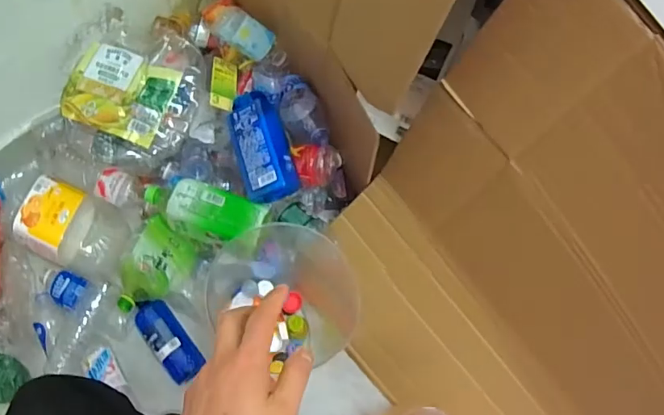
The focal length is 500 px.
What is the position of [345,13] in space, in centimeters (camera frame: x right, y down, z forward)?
(0.9, -25.3, 61.1)

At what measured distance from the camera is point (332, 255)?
33.73 inches

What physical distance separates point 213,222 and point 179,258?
12.9cm

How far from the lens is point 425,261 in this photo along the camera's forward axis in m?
0.819

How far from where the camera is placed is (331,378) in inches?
35.58

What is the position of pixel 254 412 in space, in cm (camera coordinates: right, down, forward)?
(-5.5, 13.2, 30.5)

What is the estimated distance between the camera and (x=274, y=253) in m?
0.869

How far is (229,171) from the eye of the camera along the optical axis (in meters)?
0.868

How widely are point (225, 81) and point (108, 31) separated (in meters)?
0.248

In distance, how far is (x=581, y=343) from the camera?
627 mm

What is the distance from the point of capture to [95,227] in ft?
2.616

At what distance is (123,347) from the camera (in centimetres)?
81.0

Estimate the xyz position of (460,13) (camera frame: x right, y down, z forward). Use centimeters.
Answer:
(16.9, -28.7, 66.1)

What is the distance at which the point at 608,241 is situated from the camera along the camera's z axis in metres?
0.503

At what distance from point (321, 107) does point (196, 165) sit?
230 millimetres

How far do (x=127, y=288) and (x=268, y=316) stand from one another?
19.97 inches
